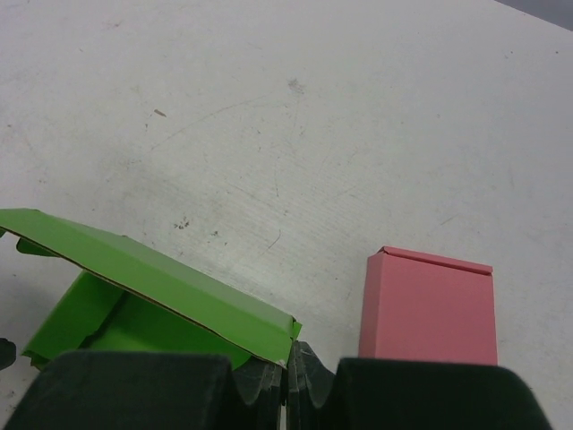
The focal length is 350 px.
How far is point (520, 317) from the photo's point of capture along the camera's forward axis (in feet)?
0.854

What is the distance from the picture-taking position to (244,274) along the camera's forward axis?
257 millimetres

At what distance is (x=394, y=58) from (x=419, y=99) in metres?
0.057

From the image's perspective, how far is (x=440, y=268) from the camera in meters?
0.244

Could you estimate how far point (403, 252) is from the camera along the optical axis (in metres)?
0.247

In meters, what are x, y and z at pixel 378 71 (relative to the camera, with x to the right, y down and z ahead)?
(0.095, -0.144, 0.355)

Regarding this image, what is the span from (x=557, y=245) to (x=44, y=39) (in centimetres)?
50.0

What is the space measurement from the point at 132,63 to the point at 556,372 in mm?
432

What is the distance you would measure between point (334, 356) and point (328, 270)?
6.1 cm

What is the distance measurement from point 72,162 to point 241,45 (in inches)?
7.71

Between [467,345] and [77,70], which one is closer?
[467,345]

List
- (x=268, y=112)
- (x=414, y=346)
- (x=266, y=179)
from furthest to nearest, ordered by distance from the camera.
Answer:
(x=268, y=112), (x=266, y=179), (x=414, y=346)

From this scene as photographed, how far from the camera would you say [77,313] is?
198mm

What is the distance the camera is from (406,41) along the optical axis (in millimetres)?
377

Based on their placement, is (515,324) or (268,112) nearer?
(515,324)

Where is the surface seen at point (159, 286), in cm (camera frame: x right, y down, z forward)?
(-4.5, 2.6, 12.6)

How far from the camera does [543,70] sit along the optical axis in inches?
14.80

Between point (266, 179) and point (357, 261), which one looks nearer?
point (357, 261)

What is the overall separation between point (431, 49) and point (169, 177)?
30.4 centimetres

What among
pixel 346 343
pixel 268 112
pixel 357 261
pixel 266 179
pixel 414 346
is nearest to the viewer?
pixel 414 346

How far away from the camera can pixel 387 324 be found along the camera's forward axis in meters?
0.225

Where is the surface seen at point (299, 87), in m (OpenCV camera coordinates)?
(0.014, -0.121, 0.337)

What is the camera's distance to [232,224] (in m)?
0.273
